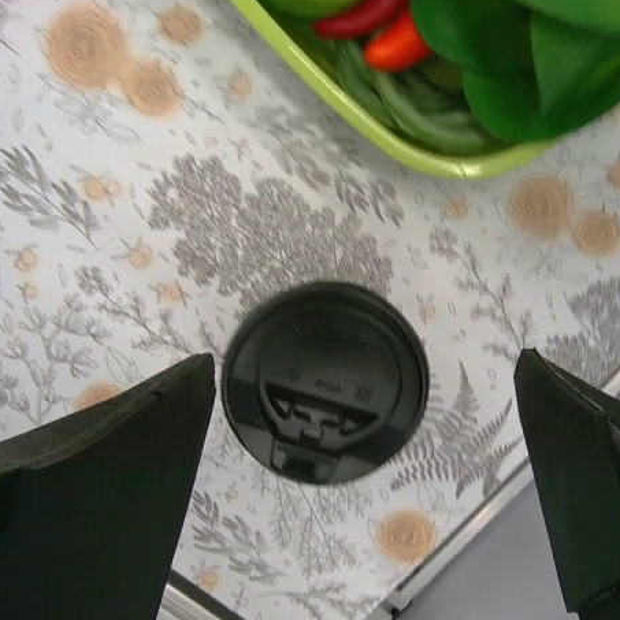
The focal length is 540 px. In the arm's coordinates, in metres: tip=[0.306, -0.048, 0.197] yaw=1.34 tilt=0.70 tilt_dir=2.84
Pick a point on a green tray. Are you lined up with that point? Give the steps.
Green tray: at (304, 62)
Where the gripper would land if lowered vertically: (358, 314)
Error right in the picture ≈ -0.022 m
Error up in the picture ≈ 0.105 m
Picture right, in the arm's axes = (cos(yaw), sin(yaw)) = (cos(1.34), sin(1.34)) = (0.229, 0.973)
Picture up, in the arm's axes = (-sin(yaw), cos(yaw)) = (-0.973, 0.229)
Move = error right × picture right + error up × picture up = -0.022 × (0.229, 0.973) + 0.105 × (-0.973, 0.229) = (-0.107, 0.003) m
New position = tip + move = (0.306, -0.048) + (-0.107, 0.003) = (0.199, -0.045) m
Length of the move = √((-0.107)² + 0.003²) = 0.107 m
Lined up (within 0.02 m)? 0.107 ≥ 0.02, so no
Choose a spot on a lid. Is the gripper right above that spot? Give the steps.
Lid: at (325, 367)
Where the gripper would land if lowered vertically: (358, 314)
Error right in the picture ≈ -0.013 m
Error up in the picture ≈ -0.022 m
Picture right, in the arm's axes = (cos(yaw), sin(yaw)) = (cos(1.34), sin(1.34)) = (0.229, 0.973)
Picture up, in the arm's axes = (-sin(yaw), cos(yaw)) = (-0.973, 0.229)
Move = error right × picture right + error up × picture up = -0.013 × (0.229, 0.973) + (-0.022) × (-0.973, 0.229) = (0.018, -0.018) m
New position = tip + move = (0.306, -0.048) + (0.018, -0.018) = (0.324, -0.066) m
Length of the move = √(0.018² + (-0.018)²) = 0.025 m
Lined up (within 0.02 m)? 0.025 ≥ 0.02, so no
